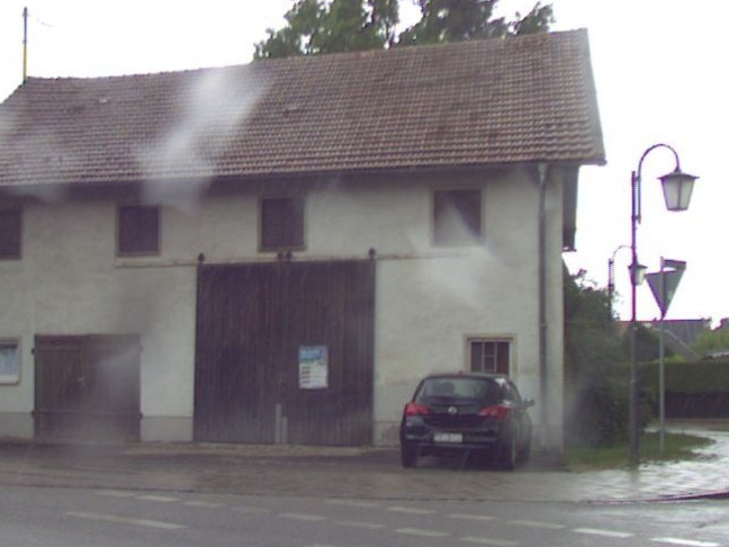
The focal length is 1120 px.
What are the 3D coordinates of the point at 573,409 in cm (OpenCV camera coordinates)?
(380, 251, 2199)

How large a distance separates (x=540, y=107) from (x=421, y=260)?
395cm

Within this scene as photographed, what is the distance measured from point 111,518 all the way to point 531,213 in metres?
13.1

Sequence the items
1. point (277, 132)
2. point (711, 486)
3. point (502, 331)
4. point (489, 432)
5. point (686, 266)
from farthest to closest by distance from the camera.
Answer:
point (277, 132) > point (502, 331) > point (686, 266) > point (489, 432) > point (711, 486)

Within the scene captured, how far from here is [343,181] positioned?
2246 cm

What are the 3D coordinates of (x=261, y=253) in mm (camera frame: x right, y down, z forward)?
(-2085, -388, 22507)

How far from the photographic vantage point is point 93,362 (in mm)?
22807

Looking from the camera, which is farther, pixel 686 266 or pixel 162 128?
pixel 162 128

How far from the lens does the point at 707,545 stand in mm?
9735

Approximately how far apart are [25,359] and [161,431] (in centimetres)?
336

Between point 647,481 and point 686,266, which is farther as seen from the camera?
point 686,266

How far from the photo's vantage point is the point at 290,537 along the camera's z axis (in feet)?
31.6

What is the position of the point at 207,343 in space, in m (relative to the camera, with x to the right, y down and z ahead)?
(-3.18, 1.38, 22.44)

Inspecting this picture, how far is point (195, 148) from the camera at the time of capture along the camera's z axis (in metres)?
23.7

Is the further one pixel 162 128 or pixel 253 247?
pixel 162 128

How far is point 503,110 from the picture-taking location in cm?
2346

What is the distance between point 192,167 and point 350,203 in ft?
10.5

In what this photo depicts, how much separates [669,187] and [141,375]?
10794 millimetres

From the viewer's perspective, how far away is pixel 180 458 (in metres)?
18.7

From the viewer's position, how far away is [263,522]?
1040 centimetres

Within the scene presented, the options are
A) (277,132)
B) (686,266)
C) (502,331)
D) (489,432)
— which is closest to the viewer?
(489,432)

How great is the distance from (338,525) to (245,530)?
3.06ft

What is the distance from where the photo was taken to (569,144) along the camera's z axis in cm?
2154
